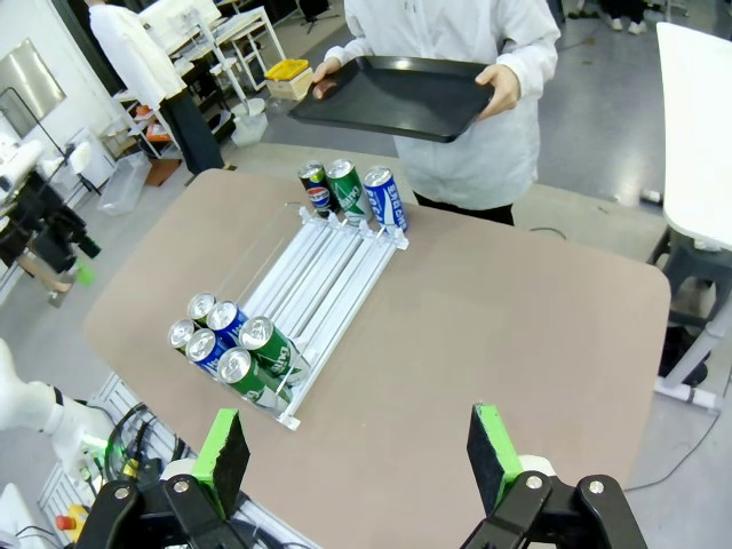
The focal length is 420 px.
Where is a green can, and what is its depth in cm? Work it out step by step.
Pixel: (260, 336)
Opposite edges: (262, 364), (288, 338)
Span in pixels = √((288 - 262)² + (364 - 338)²) = 37 px
True span ≈ 5.1 cm
Depth = focal length · true span / span in pixels = 420 · 5.1 / 37 = 57.9 cm
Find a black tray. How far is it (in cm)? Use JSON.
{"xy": [420, 88], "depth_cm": 69.2}
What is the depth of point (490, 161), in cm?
83.3
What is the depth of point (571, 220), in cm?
175.3
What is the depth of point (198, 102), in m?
3.166
